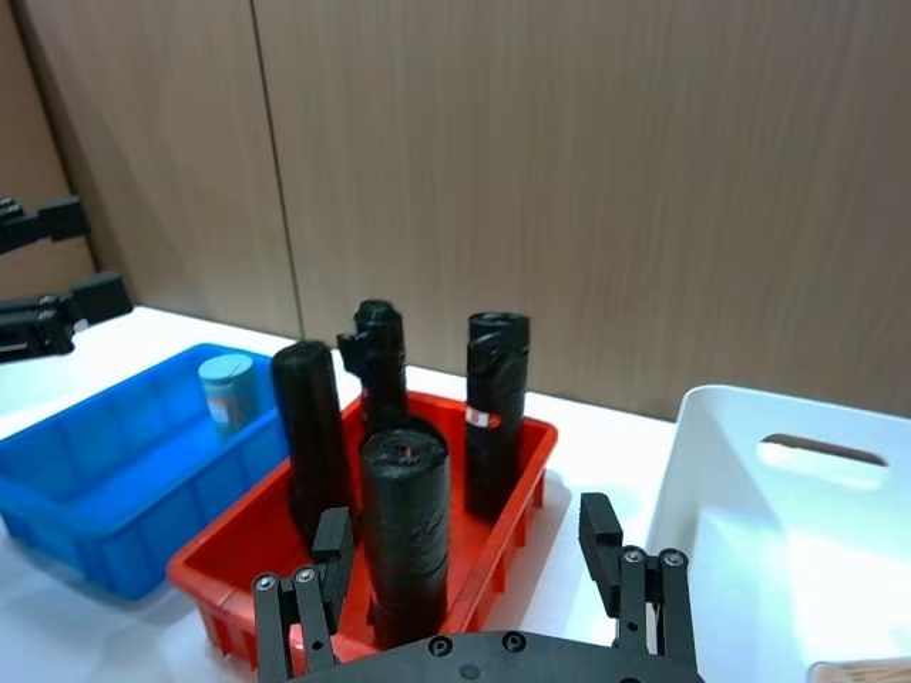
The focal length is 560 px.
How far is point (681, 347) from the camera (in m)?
0.546
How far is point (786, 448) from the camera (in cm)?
53.1
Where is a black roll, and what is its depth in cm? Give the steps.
Pixel: (403, 461)
Edge pixels: (365, 537), (447, 537)
Apparent size = 447 − 365 = 82 px
Physical size ≈ 4.2 cm
Distance = focal length × physical size ÷ apparent size = 560 × 4.2 ÷ 82 = 28.7 cm
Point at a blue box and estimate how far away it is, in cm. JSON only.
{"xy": [111, 483], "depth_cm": 49.8}
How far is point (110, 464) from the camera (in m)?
0.516
